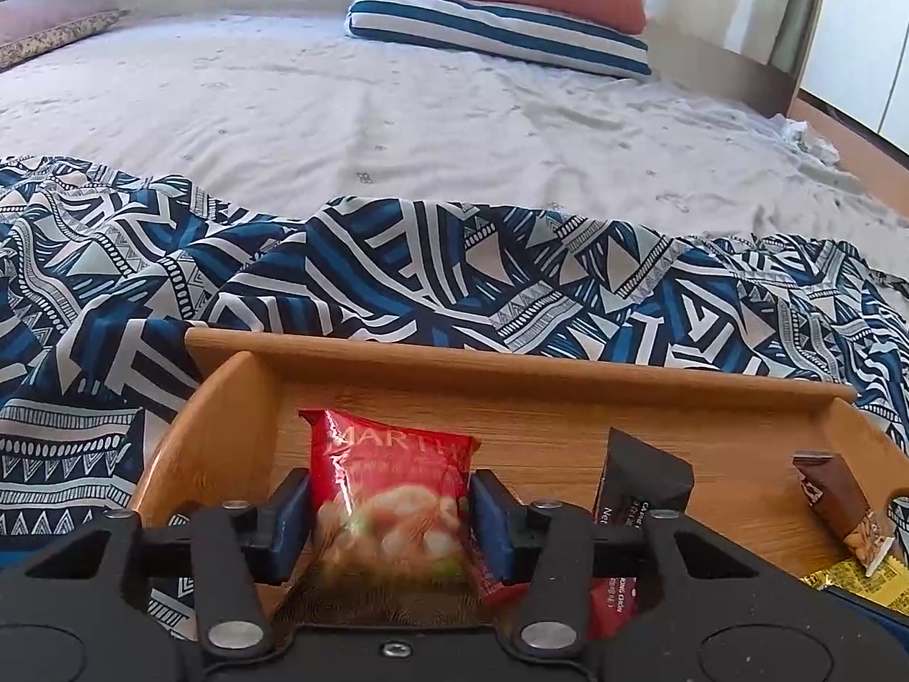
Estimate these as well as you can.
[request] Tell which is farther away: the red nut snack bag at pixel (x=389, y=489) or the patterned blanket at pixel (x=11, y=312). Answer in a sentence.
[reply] The patterned blanket is farther.
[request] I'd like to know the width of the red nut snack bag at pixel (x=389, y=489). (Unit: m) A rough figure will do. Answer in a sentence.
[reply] That'd be about 0.04 m.
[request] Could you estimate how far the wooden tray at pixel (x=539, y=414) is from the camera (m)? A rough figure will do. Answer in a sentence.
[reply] The wooden tray at pixel (x=539, y=414) sits about 0.21 m away.
